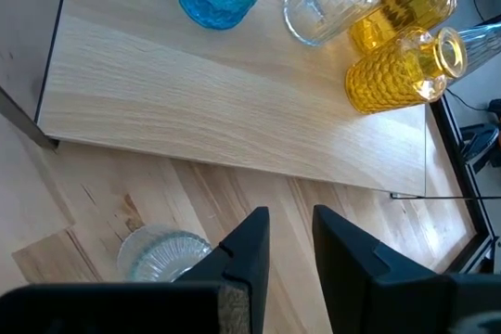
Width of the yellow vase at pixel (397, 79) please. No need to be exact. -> 7 cm
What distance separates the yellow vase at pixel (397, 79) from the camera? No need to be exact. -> 27 cm
